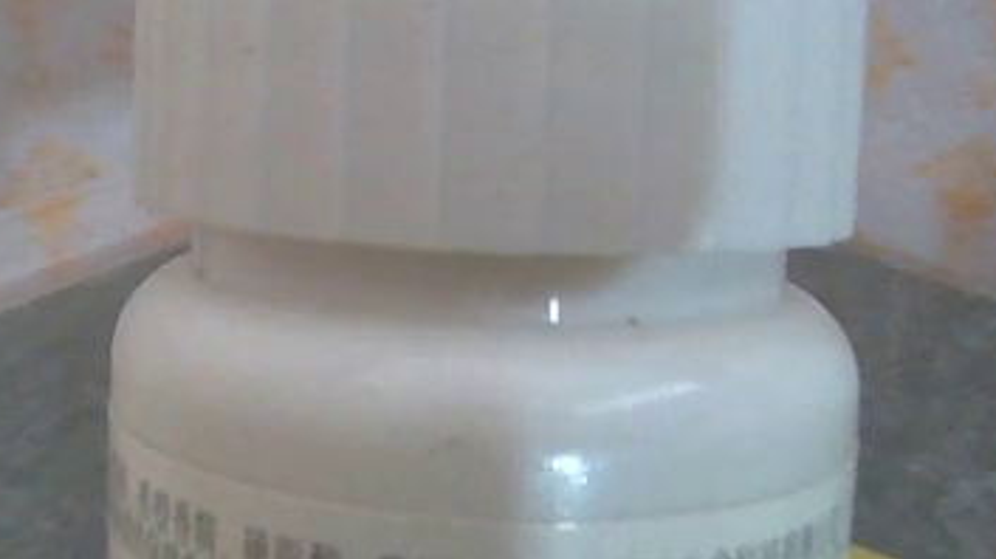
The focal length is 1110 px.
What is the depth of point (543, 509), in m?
0.05
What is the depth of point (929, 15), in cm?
61.8
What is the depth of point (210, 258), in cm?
5.7
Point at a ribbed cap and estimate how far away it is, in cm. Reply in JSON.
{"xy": [500, 74], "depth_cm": 4.8}
